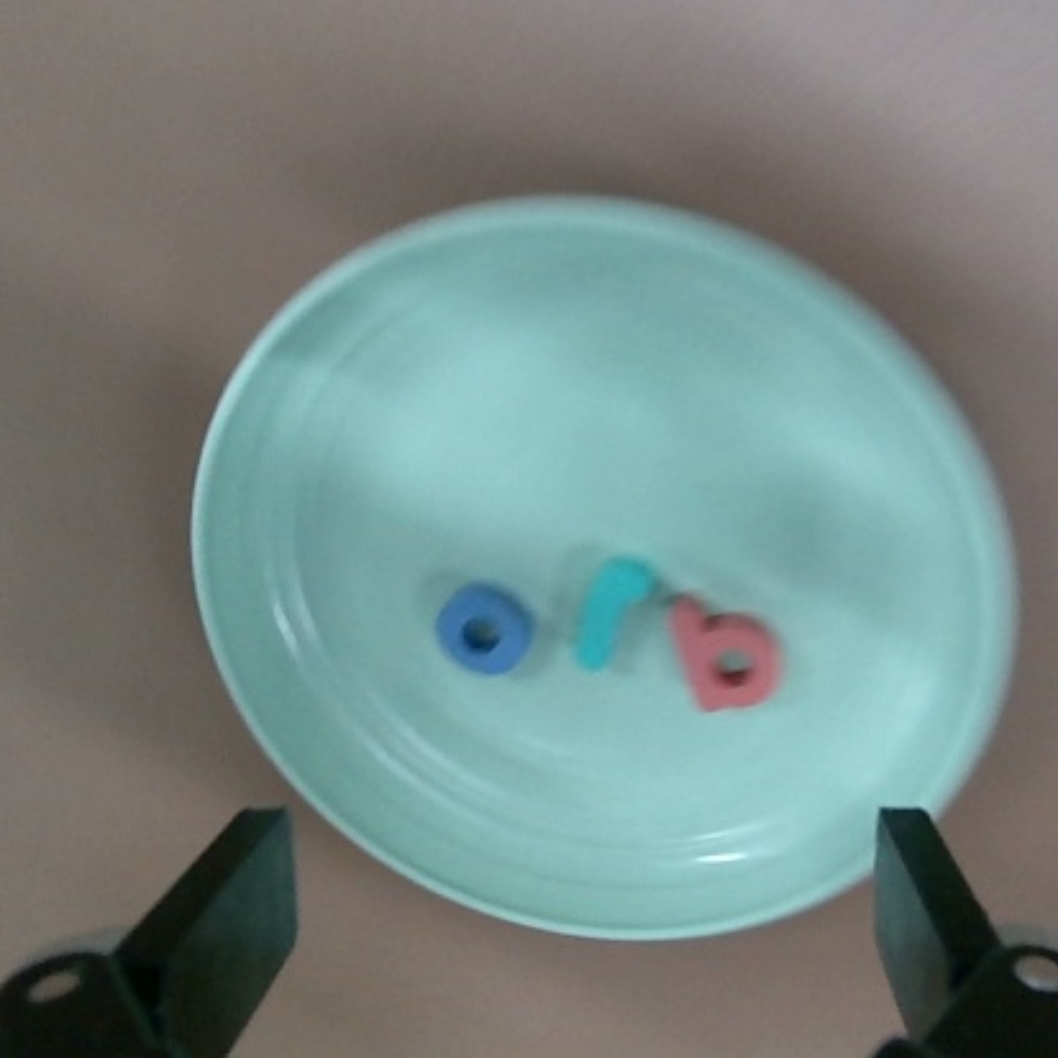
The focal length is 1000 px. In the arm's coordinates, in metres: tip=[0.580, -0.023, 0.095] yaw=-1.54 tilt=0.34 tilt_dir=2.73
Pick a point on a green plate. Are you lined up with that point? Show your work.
Green plate: at (521, 393)
Going straight down, the gripper lands at: (666, 549)
Error right in the image ≈ -0.035 m
Error up in the image ≈ 0.041 m
Image right, in the arm's axes = (cos(yaw), sin(yaw)) = (cos(-1.54), sin(-1.54)) = (0.031, -1.000)
Image up, in the arm's axes = (-sin(yaw), cos(yaw)) = (1.000, 0.031)
Move = error right × image right + error up × image up = -0.035 × (0.031, -1.000) + 0.041 × (1.000, 0.031) = (0.040, 0.036) m
Goal = tip + move = (0.580, -0.023) + (0.040, 0.036) = (0.620, 0.013) m
Distance to move = √(0.040² + 0.036²) = 0.054 m
Lined up (within 0.02 m)? 0.054 ≥ 0.02, so no
